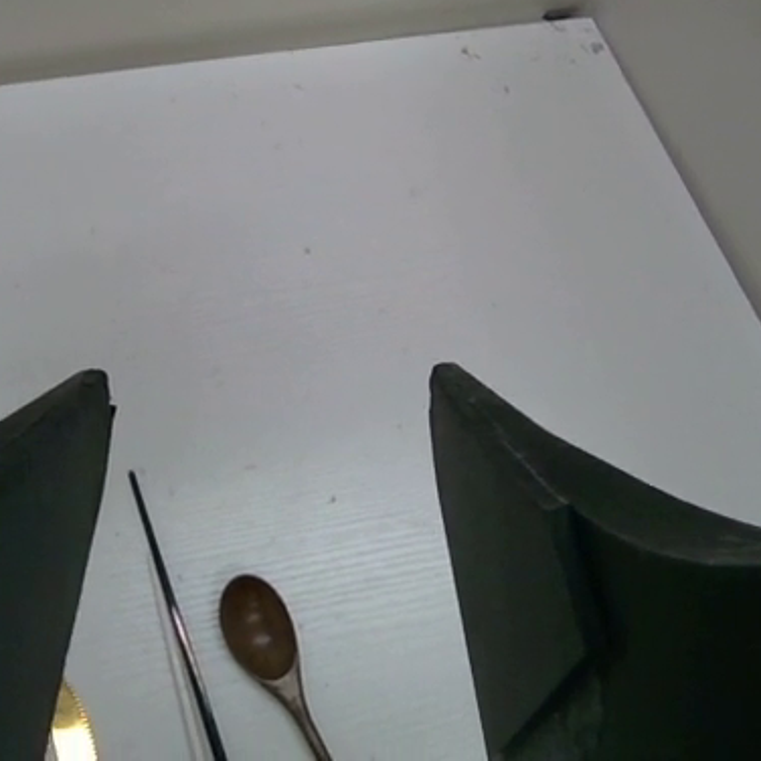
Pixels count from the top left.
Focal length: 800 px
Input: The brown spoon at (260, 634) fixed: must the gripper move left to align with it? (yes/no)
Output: yes
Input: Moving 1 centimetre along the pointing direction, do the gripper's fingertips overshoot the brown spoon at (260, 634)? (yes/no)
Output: no
